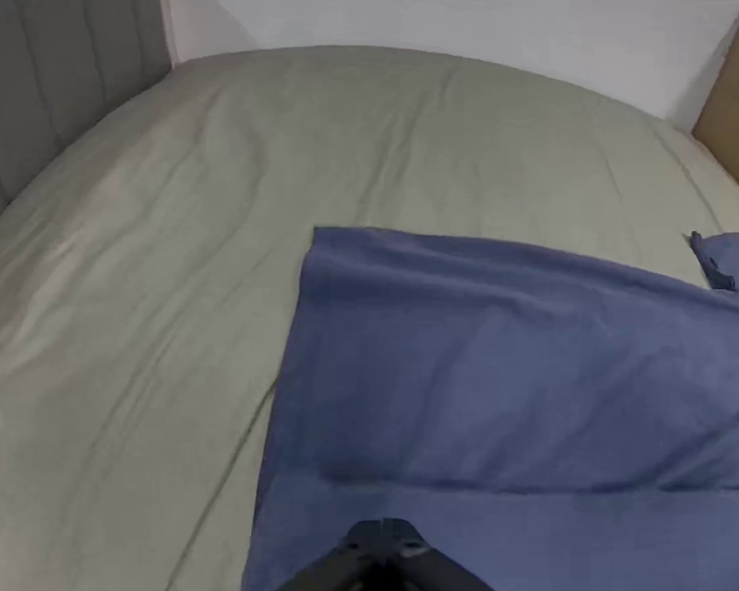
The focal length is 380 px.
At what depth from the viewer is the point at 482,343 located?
24.0 centimetres

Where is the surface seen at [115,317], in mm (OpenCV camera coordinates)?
(-193, 8, 247)

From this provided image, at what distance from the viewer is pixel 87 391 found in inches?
8.07

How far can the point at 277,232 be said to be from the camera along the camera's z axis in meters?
0.308

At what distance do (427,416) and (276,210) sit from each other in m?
0.222

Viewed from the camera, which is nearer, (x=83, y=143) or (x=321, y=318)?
(x=321, y=318)

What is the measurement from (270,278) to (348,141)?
23.2 centimetres

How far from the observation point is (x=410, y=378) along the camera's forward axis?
222 mm

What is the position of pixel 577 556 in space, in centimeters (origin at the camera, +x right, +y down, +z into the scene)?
(11.4, 13.6, 14.8)

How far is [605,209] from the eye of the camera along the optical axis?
1.243 feet

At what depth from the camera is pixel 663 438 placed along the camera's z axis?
18.8 centimetres

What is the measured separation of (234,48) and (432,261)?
0.943 m

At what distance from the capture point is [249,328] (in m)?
0.242

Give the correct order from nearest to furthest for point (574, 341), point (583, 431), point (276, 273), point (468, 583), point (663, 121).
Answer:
point (468, 583) < point (583, 431) < point (574, 341) < point (276, 273) < point (663, 121)

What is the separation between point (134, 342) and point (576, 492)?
0.301 m

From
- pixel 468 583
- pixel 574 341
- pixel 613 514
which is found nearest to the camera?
pixel 468 583

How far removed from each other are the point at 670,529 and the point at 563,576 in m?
0.084

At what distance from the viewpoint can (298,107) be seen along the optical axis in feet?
1.654

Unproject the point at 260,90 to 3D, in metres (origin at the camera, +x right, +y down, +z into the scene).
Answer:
(-0.181, -0.352, 0.573)

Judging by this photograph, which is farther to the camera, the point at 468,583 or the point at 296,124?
the point at 296,124

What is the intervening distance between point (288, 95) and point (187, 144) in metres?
0.196

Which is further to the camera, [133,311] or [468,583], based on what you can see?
[133,311]

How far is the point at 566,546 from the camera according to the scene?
0.152m
